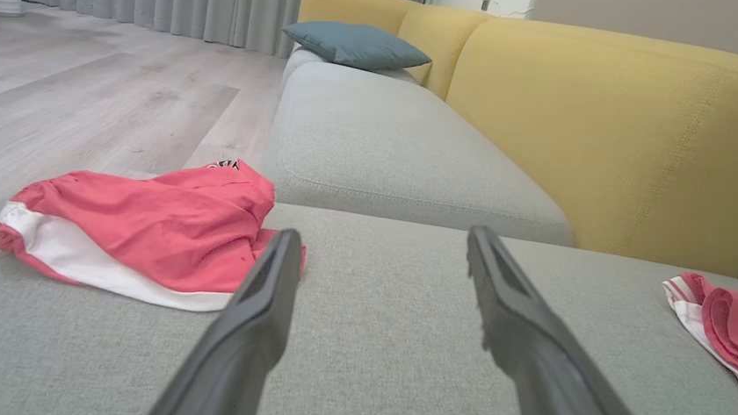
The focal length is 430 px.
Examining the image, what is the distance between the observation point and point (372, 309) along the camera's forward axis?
33.9 cm

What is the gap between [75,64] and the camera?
2067 millimetres

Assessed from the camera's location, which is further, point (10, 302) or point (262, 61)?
point (262, 61)

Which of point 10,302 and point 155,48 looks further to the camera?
point 155,48

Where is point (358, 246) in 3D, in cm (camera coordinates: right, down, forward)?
(-1.0, 3.9, 42.7)

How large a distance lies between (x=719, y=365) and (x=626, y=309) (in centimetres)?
8.7

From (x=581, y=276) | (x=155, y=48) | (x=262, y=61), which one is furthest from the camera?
(x=262, y=61)

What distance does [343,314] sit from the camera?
0.33 meters

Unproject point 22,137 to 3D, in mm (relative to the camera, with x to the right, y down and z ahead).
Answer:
(-1033, -210, 1278)

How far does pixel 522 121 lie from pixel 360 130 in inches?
19.15

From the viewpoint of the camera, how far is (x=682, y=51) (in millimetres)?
727

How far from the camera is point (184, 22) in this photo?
134.45 inches

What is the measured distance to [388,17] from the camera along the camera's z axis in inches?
108.84

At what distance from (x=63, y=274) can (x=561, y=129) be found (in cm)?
91.8

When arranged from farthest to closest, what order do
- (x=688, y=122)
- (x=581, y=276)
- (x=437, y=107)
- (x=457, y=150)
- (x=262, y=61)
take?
1. (x=262, y=61)
2. (x=437, y=107)
3. (x=457, y=150)
4. (x=688, y=122)
5. (x=581, y=276)

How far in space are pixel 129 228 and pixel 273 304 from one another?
0.29 metres

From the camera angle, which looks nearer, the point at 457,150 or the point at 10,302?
the point at 10,302

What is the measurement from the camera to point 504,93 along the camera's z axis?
1224 millimetres

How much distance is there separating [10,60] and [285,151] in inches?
75.96

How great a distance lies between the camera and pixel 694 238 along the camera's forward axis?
2.332 feet

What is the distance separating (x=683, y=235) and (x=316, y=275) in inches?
26.49

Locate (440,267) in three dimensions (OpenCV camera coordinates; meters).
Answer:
(0.071, 0.059, 0.422)

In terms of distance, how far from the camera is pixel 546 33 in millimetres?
1114
